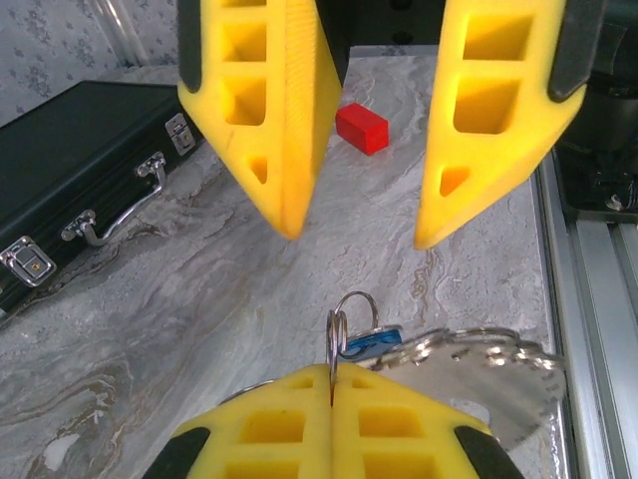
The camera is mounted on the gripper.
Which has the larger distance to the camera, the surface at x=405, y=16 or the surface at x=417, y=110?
The surface at x=417, y=110.
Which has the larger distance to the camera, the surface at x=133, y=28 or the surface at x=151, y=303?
The surface at x=133, y=28.
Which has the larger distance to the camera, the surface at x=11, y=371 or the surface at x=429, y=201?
The surface at x=11, y=371.
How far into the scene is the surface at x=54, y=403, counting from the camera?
26.7 centimeters.
